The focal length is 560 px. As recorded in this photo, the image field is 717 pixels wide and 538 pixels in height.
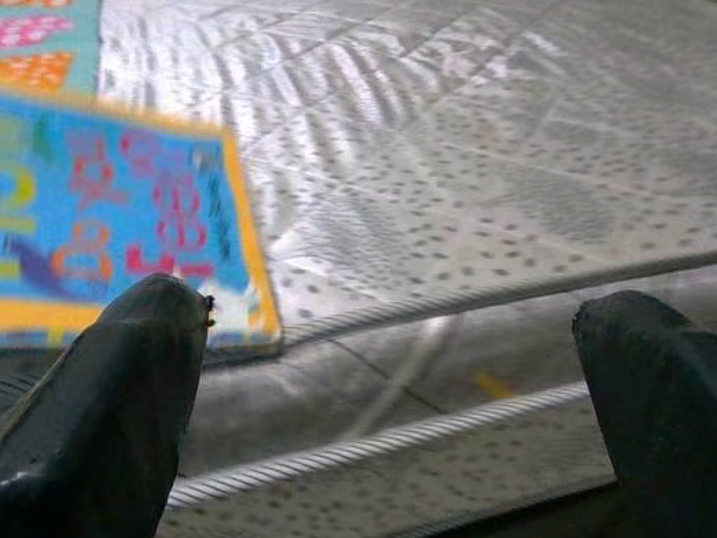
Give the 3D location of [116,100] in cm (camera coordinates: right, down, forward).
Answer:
(-22.9, -15.9, 52.6)

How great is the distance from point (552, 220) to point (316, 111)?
24.1 centimetres

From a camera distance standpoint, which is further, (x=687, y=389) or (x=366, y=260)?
(x=366, y=260)

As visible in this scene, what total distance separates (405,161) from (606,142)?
0.181 m

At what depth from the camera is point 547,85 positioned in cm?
58.5

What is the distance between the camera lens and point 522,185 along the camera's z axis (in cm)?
42.0

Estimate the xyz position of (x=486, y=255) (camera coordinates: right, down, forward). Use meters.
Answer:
(0.081, -0.008, 0.352)

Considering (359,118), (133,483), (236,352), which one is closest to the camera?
(133,483)

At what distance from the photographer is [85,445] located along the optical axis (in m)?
0.057

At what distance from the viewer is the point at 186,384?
88 mm

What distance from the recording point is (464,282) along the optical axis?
1.088 ft

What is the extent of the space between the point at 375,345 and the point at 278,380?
0.180 feet

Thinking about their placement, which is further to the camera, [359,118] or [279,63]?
[279,63]

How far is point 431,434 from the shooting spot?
12.64 inches

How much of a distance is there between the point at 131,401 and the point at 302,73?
1.882 feet

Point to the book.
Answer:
(76, 221)

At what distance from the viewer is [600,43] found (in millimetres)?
708

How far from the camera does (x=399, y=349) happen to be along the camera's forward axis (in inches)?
11.87
